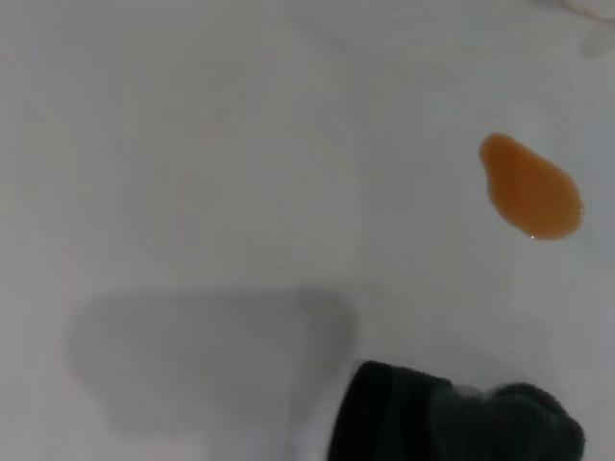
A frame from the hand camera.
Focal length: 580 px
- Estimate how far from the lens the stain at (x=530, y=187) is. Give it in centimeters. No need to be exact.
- 24 cm
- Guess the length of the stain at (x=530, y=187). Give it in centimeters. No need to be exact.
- 5 cm
